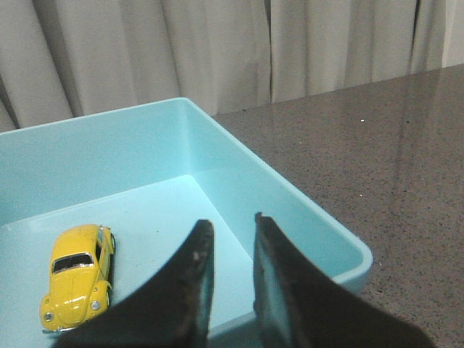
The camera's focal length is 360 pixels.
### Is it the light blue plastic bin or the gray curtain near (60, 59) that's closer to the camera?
The light blue plastic bin

